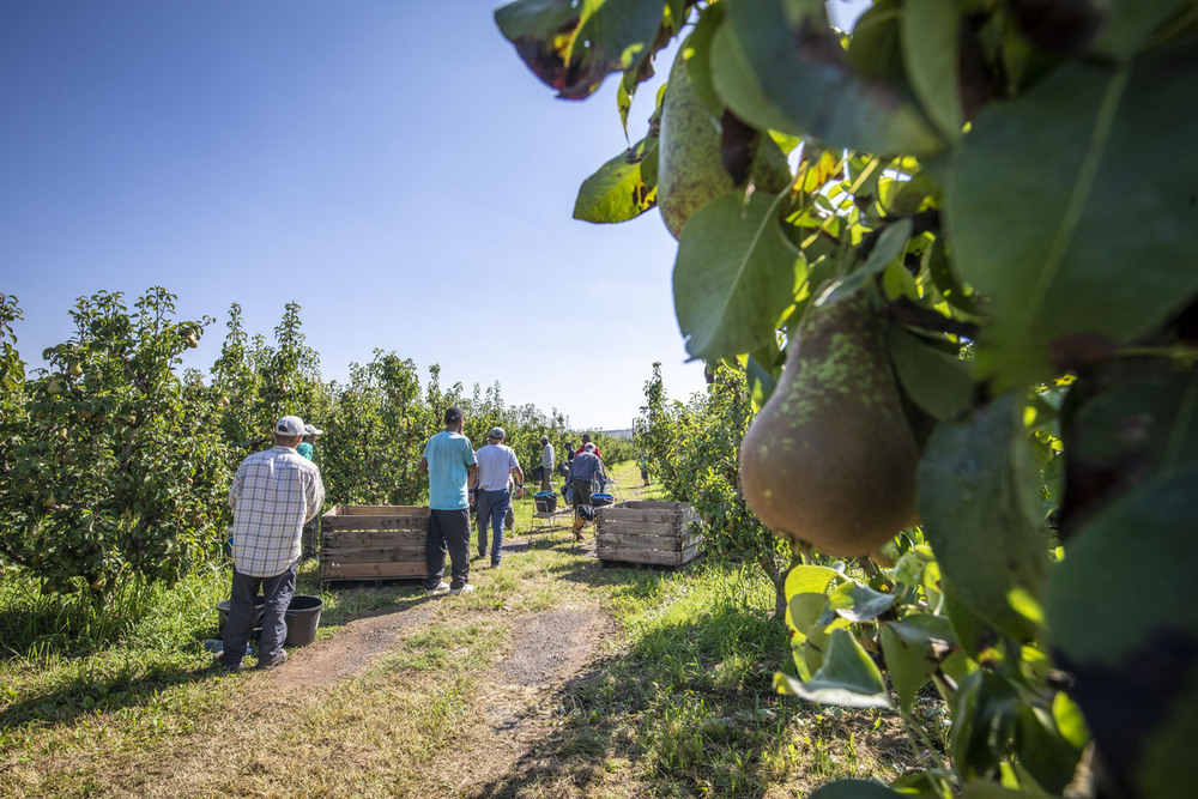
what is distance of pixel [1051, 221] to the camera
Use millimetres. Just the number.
1163
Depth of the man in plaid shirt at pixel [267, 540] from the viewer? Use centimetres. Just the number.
486.6
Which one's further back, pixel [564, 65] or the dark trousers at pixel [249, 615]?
dark trousers at pixel [249, 615]
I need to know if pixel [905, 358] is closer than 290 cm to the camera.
Yes
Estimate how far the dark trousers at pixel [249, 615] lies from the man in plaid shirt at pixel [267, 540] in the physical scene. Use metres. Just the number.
0.508
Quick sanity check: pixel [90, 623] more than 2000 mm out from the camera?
Yes
